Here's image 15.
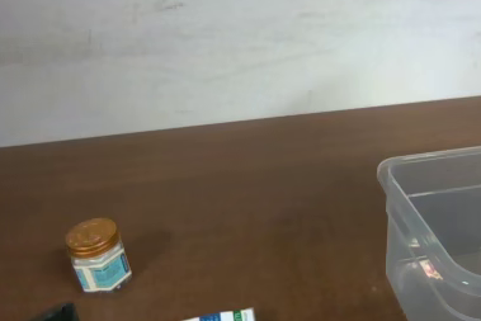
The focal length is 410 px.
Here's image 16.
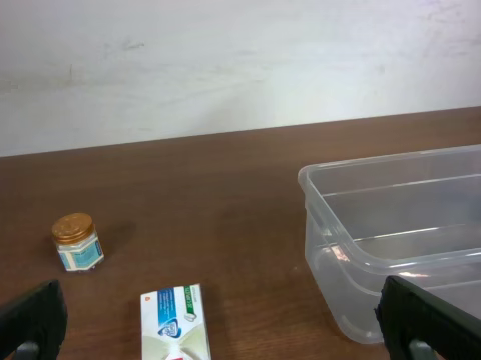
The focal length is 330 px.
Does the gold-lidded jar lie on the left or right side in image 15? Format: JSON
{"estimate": "left"}
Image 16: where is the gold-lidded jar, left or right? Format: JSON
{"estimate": "left"}
